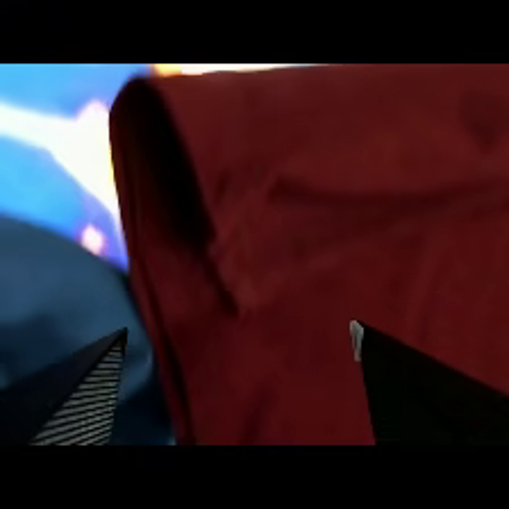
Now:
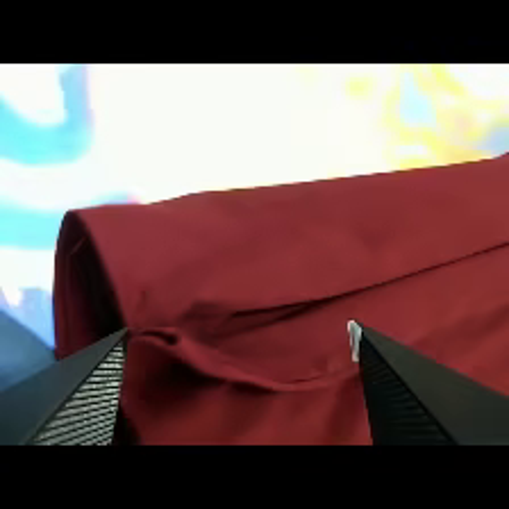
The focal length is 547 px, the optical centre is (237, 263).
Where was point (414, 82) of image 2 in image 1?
out of view
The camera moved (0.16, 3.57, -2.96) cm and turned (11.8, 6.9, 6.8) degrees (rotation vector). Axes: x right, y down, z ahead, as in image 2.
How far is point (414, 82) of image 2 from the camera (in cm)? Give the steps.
Same point in image 1: out of view, so can't triangulate
Depth: about 31.2 cm
